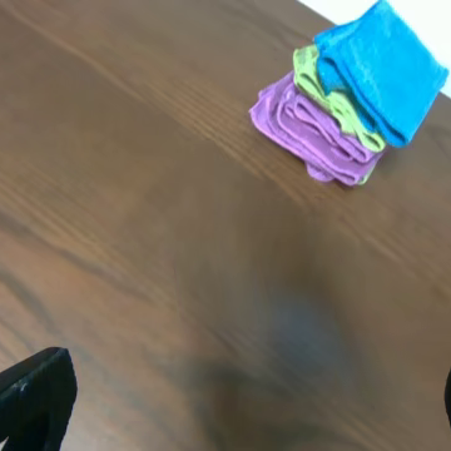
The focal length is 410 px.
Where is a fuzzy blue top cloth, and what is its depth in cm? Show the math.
Position in the image: (377, 64)
Edges: (338, 27), (421, 120)
Apparent span = sqrt((421 - 338)**2 + (120 - 27)**2) = 125 px
True span ~ 12.9 cm
Depth = focal length * true span / apparent span = 410 * 12.9 / 125 = 42.3 cm
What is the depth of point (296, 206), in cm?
44.6
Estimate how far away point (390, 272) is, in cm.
43.9
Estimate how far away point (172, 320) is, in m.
0.350
